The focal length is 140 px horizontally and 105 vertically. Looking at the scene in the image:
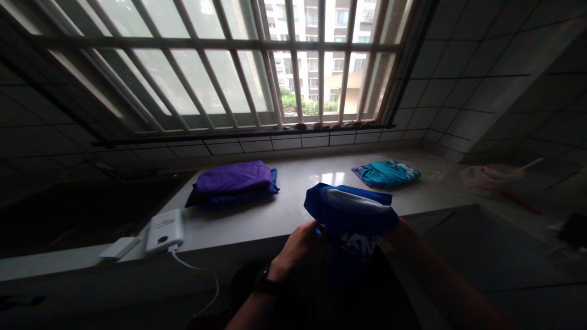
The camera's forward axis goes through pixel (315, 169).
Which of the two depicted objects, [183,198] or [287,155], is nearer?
[183,198]

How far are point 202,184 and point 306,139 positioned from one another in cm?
50.7

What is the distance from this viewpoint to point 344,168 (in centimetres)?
71.8

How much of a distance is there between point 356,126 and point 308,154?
321mm

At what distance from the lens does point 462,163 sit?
2.306 feet

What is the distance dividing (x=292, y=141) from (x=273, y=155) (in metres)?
0.150

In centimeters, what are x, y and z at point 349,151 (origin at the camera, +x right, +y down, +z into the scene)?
(20.3, -14.3, 85.3)

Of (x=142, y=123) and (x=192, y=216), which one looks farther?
(x=142, y=123)

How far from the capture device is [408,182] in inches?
22.04

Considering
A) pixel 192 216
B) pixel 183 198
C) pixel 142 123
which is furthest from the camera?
pixel 142 123

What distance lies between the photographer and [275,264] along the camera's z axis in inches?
10.88

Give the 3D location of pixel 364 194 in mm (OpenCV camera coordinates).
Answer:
(74, 49, 216)

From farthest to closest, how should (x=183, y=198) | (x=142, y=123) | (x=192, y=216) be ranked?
(x=142, y=123) > (x=183, y=198) > (x=192, y=216)

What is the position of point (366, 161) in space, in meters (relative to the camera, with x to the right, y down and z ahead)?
(0.261, -0.056, 0.741)

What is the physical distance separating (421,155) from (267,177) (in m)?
0.794

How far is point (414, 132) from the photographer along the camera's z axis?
33.60 inches

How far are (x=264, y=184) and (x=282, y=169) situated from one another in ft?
0.978

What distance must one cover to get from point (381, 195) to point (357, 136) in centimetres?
67.0

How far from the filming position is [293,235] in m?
0.323

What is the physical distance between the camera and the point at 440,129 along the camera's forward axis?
785 mm

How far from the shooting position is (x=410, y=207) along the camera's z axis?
1.597 ft

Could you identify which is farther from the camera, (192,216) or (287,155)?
(287,155)

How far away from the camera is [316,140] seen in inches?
30.23
